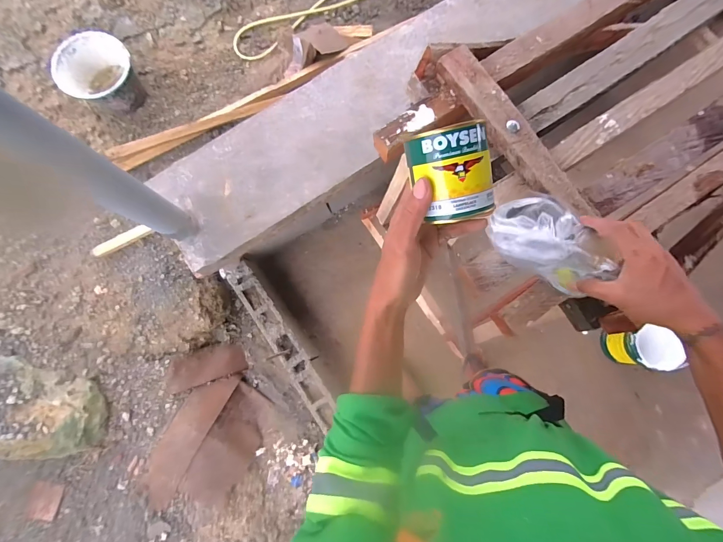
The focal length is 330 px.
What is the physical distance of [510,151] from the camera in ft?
1.67

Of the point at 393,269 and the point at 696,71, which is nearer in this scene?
the point at 393,269

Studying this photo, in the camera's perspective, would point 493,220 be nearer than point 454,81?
Yes

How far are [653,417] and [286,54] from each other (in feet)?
6.82

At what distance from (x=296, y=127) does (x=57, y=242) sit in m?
1.04

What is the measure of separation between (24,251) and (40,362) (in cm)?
43.8

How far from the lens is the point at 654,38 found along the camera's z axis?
0.54m

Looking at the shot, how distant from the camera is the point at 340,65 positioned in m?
1.09

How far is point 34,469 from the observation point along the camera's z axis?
1.21 meters

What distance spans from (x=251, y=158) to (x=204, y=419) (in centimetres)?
100.1

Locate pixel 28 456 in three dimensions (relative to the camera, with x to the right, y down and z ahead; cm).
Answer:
(-120.1, 66.8, 120.5)

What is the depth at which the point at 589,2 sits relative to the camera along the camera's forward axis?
56.8 centimetres

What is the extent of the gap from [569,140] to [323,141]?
0.72m

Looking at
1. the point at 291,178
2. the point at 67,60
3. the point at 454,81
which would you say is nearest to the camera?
the point at 454,81

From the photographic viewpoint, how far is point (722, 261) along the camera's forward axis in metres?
1.46

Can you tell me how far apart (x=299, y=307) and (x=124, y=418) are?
2.545 ft

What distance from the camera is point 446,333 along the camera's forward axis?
1.21m

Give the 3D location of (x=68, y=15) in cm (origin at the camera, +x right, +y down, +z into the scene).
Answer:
(-121.3, -106.3, 138.7)

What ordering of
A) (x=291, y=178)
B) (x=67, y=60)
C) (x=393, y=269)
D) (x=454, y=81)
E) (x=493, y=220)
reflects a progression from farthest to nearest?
1. (x=67, y=60)
2. (x=291, y=178)
3. (x=454, y=81)
4. (x=493, y=220)
5. (x=393, y=269)

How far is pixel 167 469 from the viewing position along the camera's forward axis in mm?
1243

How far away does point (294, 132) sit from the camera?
105.6cm

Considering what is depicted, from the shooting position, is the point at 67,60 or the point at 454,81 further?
the point at 67,60

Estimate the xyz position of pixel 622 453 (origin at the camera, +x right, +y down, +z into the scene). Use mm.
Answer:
(1046, 731, 1338)
